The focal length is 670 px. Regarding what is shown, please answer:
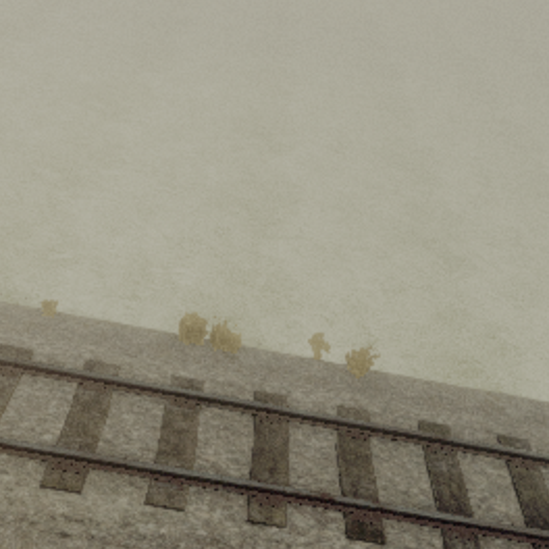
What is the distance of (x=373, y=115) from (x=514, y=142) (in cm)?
614

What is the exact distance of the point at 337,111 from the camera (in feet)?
86.5

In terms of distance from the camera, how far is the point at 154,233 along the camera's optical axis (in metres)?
16.7

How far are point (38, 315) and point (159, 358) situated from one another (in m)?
2.42

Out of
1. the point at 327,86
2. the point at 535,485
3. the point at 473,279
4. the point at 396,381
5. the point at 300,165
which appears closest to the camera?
the point at 535,485

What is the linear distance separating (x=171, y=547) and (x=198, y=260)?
8.54m

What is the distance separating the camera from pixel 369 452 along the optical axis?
10.5 meters

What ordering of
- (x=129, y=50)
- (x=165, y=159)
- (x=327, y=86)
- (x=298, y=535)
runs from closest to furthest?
1. (x=298, y=535)
2. (x=165, y=159)
3. (x=129, y=50)
4. (x=327, y=86)

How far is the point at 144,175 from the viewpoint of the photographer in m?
19.0

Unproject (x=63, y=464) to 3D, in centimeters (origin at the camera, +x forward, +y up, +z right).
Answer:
(903, -262, -292)

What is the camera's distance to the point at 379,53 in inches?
1338

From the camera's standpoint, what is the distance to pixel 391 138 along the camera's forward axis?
25460 millimetres

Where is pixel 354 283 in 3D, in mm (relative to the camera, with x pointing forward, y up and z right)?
(16872, -228, 1982)

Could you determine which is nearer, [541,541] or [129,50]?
[541,541]

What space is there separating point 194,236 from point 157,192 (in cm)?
227

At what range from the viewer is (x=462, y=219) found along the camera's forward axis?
21266 millimetres

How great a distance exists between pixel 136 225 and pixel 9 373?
7270 millimetres

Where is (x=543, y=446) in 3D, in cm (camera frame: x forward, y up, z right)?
(1163, -295, 461)

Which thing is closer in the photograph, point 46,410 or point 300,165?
point 46,410

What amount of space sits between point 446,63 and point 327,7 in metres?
8.88

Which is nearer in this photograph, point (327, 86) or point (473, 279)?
point (473, 279)

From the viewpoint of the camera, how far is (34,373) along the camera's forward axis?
10.2m

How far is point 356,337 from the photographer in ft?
49.5
